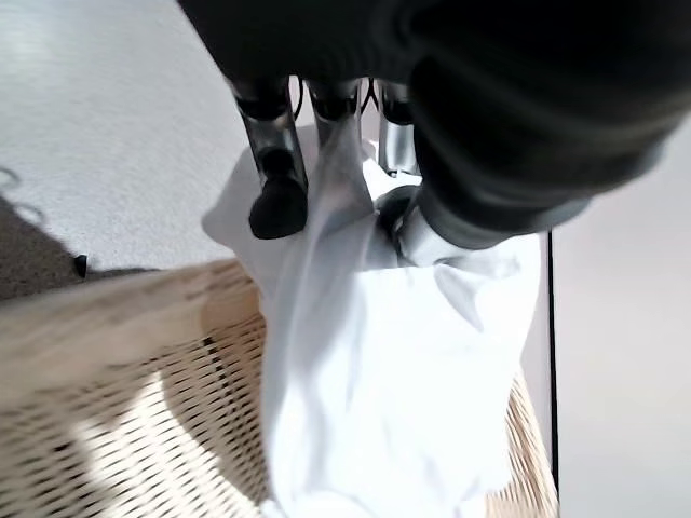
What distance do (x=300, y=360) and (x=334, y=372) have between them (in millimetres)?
13

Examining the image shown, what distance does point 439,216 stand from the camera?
3.08 inches

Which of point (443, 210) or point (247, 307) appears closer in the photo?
point (443, 210)

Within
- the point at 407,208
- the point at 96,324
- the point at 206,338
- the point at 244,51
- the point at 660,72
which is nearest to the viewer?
the point at 660,72

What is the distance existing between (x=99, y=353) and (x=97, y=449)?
0.150ft

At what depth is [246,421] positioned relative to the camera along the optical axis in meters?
0.204

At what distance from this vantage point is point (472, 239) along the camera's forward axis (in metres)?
0.082

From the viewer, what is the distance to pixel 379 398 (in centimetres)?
12.6

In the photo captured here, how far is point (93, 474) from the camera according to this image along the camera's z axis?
15.6cm

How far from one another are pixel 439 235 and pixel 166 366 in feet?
0.547

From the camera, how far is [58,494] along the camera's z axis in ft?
0.482

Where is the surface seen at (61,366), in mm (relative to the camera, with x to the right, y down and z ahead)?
(-128, 38, 148)

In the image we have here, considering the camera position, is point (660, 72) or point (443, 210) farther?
point (443, 210)

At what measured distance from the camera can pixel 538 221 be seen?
6.7cm

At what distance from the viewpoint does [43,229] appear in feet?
0.565

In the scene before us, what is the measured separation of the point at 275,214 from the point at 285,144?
2.5cm

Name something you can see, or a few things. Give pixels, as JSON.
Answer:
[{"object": "white cloth", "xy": [367, 378]}]

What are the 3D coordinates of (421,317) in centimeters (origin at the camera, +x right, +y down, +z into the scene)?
(2.5, 1.4, 12.2)
